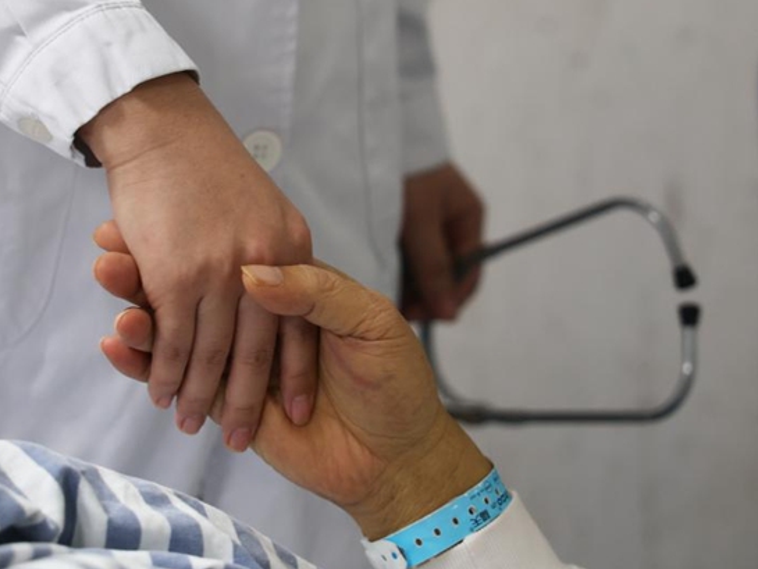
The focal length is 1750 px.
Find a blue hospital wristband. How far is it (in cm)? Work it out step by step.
Location: (440, 527)
Edge pixels: (374, 566), (506, 490)
Apparent size = sqrt((506 - 374)^2 + (566 - 490)^2) = 152 px
Real size: about 6.6 cm
Depth = focal length * real size / apparent size = 1750 * 6.6 / 152 = 76.0 cm
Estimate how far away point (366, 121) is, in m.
0.95
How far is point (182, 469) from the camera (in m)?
0.89
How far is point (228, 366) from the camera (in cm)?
78.3
